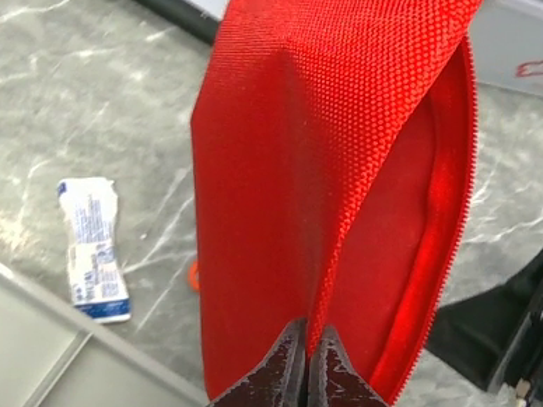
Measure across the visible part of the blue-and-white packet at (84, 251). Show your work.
Actual span ≈ 2.5 cm
Endpoints: (68, 253), (114, 248)
Span in pixels = √((114 − 68)² + (253 − 248)²) = 46 px
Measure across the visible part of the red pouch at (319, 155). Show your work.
Actual span ≈ 8.9 cm
Endpoints: (192, 130), (471, 185)
Span in pixels = √((471 − 192)² + (185 − 130)²) = 284 px
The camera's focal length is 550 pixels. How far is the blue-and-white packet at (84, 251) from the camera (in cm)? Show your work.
Depth = focal length × actual span / span in pixels = 550 × 2.5 / 46 = 29.9 cm
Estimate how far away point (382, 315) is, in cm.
18.6
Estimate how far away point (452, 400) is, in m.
0.457
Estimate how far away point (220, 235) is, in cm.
17.9
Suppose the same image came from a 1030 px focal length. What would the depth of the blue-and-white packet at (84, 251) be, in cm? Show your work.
Depth = focal length × actual span / span in pixels = 1030 × 2.5 / 46 = 56.0 cm
